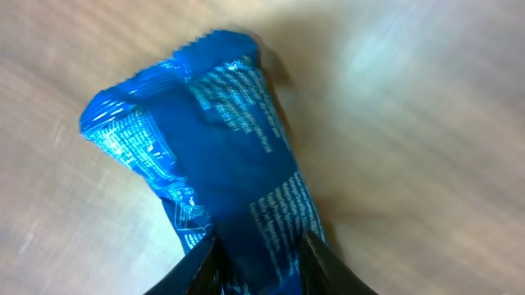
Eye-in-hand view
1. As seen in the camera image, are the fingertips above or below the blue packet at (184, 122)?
The fingertips appear below the blue packet at (184, 122) in the camera image.
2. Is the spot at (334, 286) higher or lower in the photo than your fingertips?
The spot at (334, 286) is lower in the photo.
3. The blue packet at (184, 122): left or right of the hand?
Left, I think.
